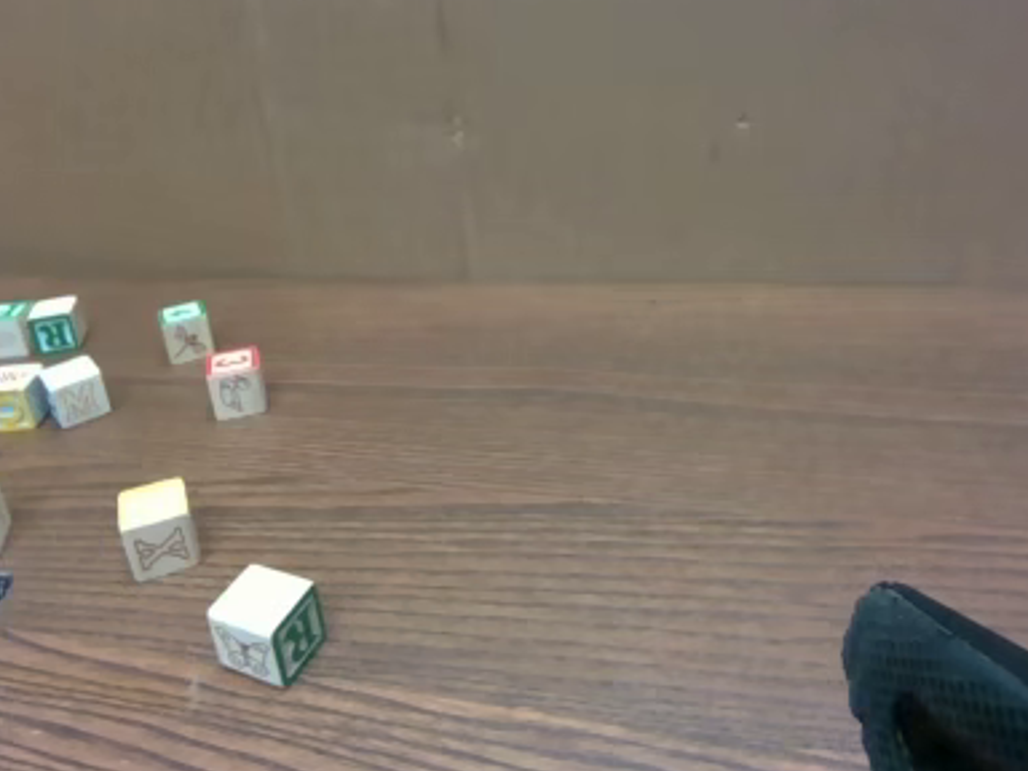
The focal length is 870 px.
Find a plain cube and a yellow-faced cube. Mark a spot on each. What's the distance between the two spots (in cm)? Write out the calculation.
Plain cube: at (159, 536), depth ≈ 38.0 cm
Yellow-faced cube: at (9, 392), depth ≈ 51.1 cm
Gap in the image plane ≈ 14.0 cm
Depth gap = 51.1 - 38.0 = 13.1 cm
Straight-line distance = √(gap in the image plane² + depth gap²) = √(14.0² + 13.1²) = 19.2 cm
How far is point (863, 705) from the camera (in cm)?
8.7
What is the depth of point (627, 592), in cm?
34.9
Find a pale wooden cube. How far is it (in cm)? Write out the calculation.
Position in the image: (266, 614)
Opposite edges: (215, 603), (320, 643)
Span in pixels = √((320 - 215)² + (643 - 603)²) = 112 px
Actual span ≈ 4.3 cm
Distance from the camera = focal length × actual span / span in pixels = 870 × 4.3 / 112 = 33.4 cm
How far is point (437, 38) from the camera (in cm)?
59.0
